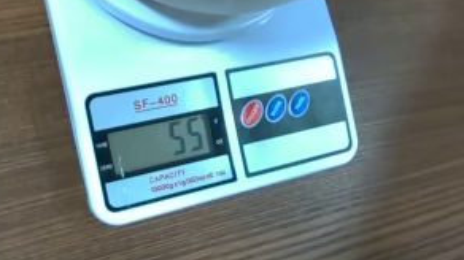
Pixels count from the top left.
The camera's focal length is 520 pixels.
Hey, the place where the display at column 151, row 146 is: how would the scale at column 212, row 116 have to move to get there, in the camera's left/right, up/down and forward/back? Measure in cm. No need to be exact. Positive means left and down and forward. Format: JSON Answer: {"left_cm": 3, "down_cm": 1, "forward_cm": -1}
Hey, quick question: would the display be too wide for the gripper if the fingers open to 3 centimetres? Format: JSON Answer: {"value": false}
